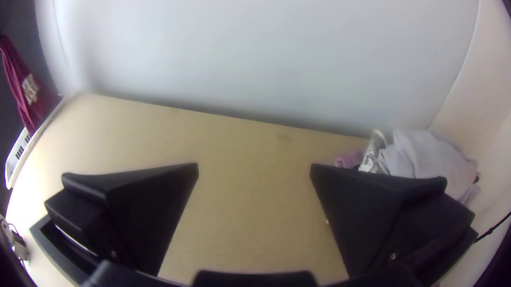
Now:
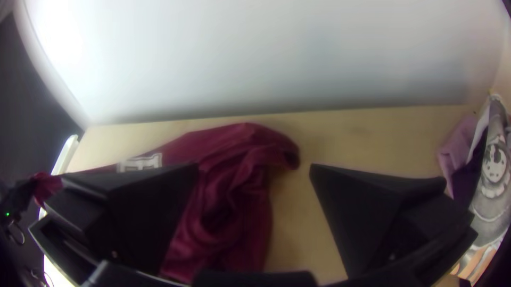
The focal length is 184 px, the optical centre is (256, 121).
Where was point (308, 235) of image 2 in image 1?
[245, 184]
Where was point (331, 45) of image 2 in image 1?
[284, 84]
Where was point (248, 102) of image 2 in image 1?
[219, 107]
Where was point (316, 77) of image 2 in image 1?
[269, 102]
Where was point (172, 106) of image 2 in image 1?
[160, 96]
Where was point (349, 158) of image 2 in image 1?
[275, 150]
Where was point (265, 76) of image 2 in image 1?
[236, 93]
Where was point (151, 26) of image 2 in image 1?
[169, 34]
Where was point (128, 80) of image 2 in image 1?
[131, 64]
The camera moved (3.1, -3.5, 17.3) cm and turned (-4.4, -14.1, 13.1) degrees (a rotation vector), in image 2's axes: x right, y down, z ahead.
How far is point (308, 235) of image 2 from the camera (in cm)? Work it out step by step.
In image 1: (245, 184)
Lens distortion: too large to triangulate
Estimated depth ≈ 16.0 cm
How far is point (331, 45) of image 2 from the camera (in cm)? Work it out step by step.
In image 1: (284, 84)
Lens distortion: too large to triangulate
Estimated depth ≈ 28.5 cm
